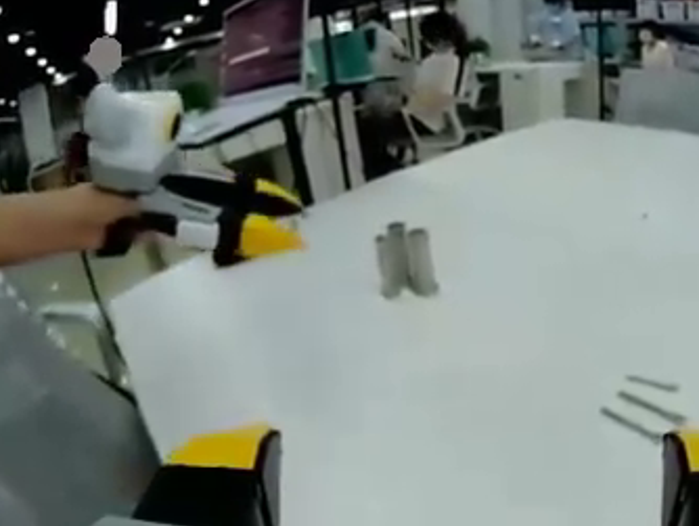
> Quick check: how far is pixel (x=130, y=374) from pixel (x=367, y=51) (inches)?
74.1
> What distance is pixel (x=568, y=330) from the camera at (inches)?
13.0
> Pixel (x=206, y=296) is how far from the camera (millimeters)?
526
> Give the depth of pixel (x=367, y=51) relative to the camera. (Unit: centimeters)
191.5
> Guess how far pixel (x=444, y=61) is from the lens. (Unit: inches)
89.2
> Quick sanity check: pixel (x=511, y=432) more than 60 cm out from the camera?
No
